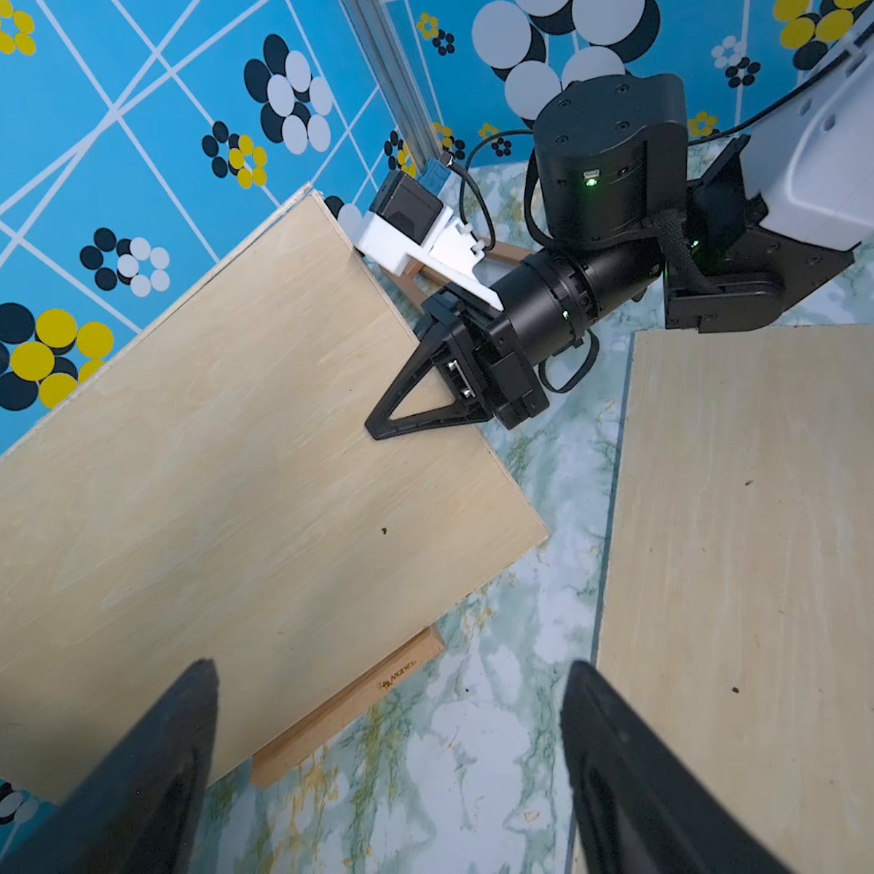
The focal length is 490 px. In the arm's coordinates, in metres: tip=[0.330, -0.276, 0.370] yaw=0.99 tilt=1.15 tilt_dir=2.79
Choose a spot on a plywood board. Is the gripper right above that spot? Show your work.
Plywood board: pixel (202, 517)
Where the gripper would land: (599, 759)
Offset right in the image ≈ -0.194 m
Offset up in the image ≈ 0.123 m
Image right, in the arm's axes = (cos(yaw), sin(yaw)) = (cos(0.99), sin(0.99)) = (0.549, 0.836)
Image up, in the arm's axes = (-sin(yaw), cos(yaw)) = (-0.836, 0.549)
Move = offset right × image right + offset up × image up = -0.194 × (0.549, 0.836) + 0.123 × (-0.836, 0.549) = (-0.209, -0.095) m
Goal = tip + move = (0.330, -0.276) + (-0.209, -0.095) = (0.121, -0.371) m
Distance to move = √((-0.209)² + (-0.095)²) = 0.230 m
Lined up (within 0.02 m)? 0.230 ≥ 0.02, so no
